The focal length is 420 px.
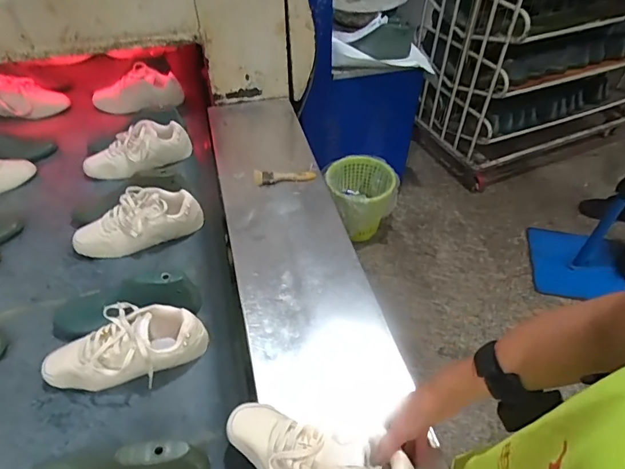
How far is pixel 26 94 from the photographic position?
1.212m

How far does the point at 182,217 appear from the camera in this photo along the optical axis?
2.824 feet

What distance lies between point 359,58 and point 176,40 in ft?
2.004

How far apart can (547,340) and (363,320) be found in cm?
34.6

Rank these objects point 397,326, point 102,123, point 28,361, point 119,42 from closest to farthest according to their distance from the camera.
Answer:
1. point 28,361
2. point 119,42
3. point 102,123
4. point 397,326

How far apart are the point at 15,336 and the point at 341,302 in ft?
1.895

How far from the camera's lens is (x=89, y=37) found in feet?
3.312

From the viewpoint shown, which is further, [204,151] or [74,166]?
[204,151]

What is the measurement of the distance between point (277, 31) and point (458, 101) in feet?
3.344

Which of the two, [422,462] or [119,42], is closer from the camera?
[422,462]

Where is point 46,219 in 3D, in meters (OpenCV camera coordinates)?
(-0.588, -0.032, 0.934)

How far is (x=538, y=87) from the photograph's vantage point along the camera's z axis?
1642 millimetres

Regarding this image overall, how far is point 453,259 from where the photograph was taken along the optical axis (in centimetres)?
168.4

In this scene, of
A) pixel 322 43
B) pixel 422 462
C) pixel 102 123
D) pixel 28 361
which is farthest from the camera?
pixel 322 43

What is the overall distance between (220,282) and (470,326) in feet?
3.316

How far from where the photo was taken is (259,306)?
75.2cm

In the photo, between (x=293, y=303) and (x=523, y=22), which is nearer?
(x=293, y=303)

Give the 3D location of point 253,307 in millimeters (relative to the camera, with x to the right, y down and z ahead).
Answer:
(-105, 129, 749)

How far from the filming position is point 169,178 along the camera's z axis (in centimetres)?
91.3

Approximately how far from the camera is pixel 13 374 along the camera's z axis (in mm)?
704

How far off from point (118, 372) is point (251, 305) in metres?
0.232

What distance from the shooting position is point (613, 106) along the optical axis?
1899mm

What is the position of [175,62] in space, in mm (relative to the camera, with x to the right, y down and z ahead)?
(-427, -535, 1317)
